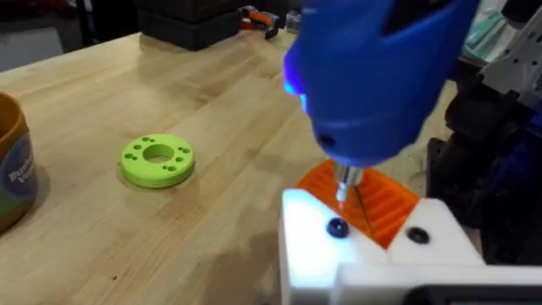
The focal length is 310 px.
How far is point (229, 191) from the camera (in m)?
0.388
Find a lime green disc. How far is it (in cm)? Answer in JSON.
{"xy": [157, 159], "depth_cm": 40.7}
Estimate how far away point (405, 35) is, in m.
0.078
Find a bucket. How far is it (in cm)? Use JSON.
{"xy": [13, 161], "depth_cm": 26.9}
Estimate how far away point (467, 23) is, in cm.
8.1
